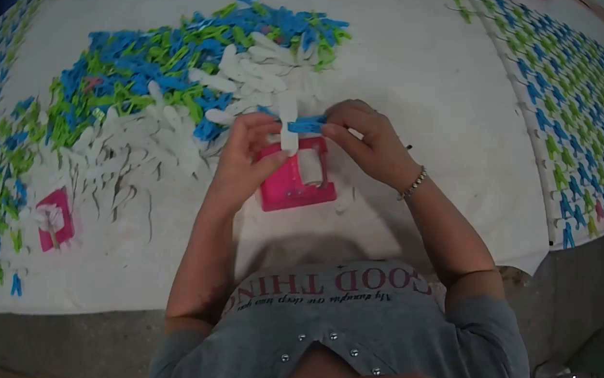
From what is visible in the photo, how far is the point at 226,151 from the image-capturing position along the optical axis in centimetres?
34.9

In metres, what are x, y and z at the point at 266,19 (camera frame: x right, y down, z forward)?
(-0.059, -0.328, 0.502)

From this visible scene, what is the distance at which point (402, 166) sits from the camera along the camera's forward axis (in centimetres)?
33.4

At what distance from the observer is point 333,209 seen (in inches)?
18.28

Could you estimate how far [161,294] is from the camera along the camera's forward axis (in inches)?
17.29

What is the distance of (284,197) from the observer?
0.429m

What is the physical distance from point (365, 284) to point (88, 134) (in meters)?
0.533

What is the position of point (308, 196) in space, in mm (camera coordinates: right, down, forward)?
(9, 12, 436)

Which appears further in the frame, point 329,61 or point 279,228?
point 329,61

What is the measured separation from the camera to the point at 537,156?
0.482 meters

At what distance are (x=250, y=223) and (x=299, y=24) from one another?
37.1cm

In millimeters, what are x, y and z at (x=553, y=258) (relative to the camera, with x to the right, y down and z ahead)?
(1363, 296, 1134)

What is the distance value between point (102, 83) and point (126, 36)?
0.415 feet

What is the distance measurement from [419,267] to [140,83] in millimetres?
589

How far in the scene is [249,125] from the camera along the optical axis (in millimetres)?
358

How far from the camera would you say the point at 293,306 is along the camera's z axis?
0.268 meters

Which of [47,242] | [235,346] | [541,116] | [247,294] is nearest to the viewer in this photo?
[235,346]

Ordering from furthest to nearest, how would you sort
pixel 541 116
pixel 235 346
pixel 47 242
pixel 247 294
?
pixel 541 116 > pixel 47 242 > pixel 247 294 > pixel 235 346

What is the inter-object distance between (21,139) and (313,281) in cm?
78.7

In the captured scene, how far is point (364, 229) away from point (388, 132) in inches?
6.98

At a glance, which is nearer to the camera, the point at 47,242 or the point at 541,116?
the point at 47,242

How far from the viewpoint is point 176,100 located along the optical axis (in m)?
0.446
